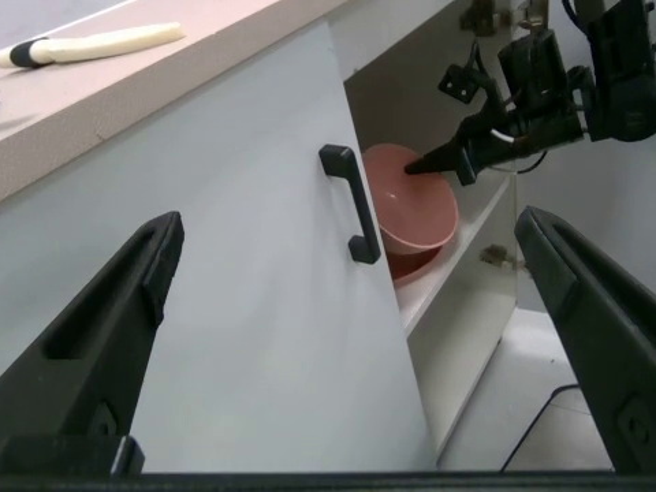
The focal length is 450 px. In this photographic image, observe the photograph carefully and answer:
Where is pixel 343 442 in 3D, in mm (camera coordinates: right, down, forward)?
(14, 177, 402)

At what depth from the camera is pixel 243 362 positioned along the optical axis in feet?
0.94

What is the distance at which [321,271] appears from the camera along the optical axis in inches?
13.29

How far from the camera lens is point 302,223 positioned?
311 mm

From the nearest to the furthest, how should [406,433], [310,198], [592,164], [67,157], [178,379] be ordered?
[67,157], [178,379], [310,198], [406,433], [592,164]

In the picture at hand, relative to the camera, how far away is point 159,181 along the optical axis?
0.22 m

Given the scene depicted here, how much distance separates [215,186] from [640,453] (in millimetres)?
213

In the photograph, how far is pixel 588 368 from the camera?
100mm

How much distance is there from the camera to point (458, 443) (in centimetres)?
79.8

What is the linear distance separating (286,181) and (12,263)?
0.523 feet

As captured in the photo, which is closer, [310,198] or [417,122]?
[310,198]

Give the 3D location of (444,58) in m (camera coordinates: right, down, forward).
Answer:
(0.168, -0.271, 0.651)

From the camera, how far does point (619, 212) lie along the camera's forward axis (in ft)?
2.19

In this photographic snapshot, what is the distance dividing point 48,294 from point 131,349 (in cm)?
12.1

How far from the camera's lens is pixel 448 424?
71.2 cm

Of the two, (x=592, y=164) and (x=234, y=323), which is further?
(x=592, y=164)

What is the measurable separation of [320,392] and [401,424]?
18.0cm

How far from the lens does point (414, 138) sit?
767 mm

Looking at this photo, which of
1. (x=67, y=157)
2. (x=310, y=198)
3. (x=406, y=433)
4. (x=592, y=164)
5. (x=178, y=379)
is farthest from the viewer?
(x=592, y=164)

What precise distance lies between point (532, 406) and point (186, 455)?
74.9 centimetres

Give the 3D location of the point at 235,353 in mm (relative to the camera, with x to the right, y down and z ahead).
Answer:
(-58, 67, 279)

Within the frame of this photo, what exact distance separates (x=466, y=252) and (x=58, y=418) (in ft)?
2.73

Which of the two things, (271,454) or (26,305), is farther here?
(271,454)
